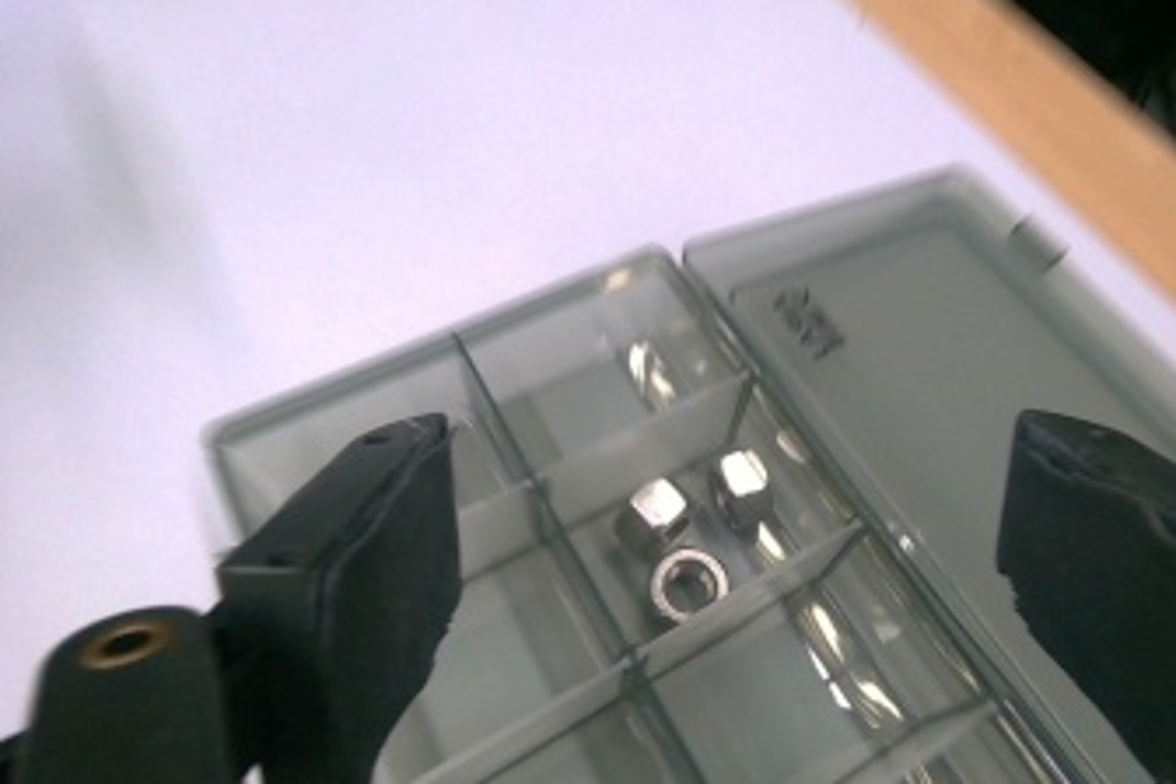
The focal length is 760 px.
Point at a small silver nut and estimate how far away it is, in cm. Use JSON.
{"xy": [740, 477], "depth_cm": 21.8}
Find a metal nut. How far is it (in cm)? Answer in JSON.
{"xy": [691, 575], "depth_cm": 21.0}
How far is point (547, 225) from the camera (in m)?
0.279
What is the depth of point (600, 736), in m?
0.194
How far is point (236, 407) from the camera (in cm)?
23.4
